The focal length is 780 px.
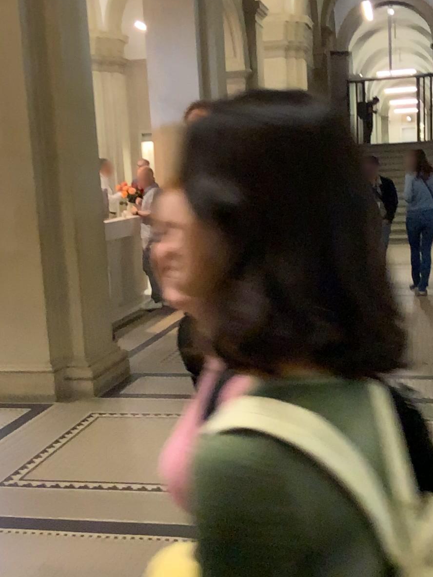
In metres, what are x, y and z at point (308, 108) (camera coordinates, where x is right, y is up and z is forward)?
(0.09, 0.18, 0.79)

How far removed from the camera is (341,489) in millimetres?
708

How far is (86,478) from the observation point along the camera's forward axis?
417 cm

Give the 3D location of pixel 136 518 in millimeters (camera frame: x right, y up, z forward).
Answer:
(-368, -1070, 3672)

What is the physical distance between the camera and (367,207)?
29.7 inches

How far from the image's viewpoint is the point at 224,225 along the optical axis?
792 mm

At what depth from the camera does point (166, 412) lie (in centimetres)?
501

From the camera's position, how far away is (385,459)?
727mm

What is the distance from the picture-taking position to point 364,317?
2.51ft

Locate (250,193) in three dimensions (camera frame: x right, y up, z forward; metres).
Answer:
(0.03, 0.09, 0.77)

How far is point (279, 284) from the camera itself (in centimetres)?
75

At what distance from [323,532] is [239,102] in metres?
0.44

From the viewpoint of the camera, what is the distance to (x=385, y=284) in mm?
779
